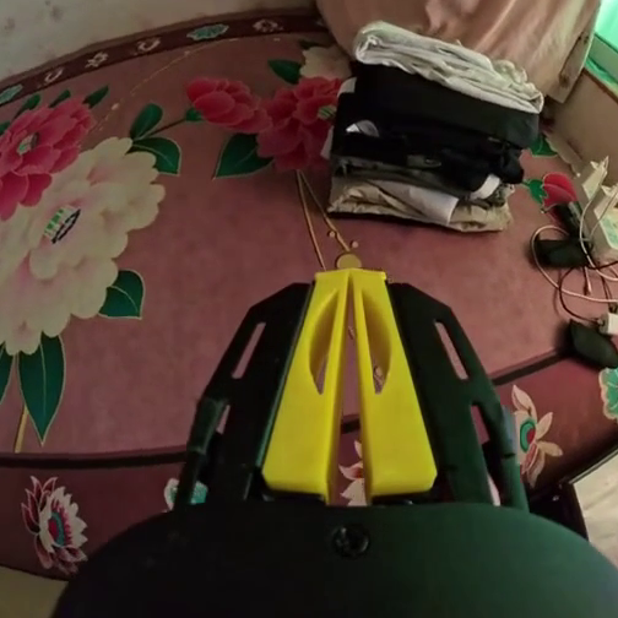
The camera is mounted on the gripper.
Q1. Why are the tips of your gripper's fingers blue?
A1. They aren't blue; the gripper's fingers are yellow, with black parts on either side.

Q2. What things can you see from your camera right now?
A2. I can see a pink floral cover, a stack of folded clothes, some cables with white plugs or adapters, a hanging cloth, and my own yellow and black gripper.

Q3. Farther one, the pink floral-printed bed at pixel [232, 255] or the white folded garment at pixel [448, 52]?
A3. The pink floral-printed bed.

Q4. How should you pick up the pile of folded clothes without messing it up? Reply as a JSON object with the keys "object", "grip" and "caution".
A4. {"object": "stack of folded clothes", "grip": "take one garment at a time from the top, pinching its folded edge gently", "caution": "lift slowly so the garment stays folded and the rest of the stack does not topple"}

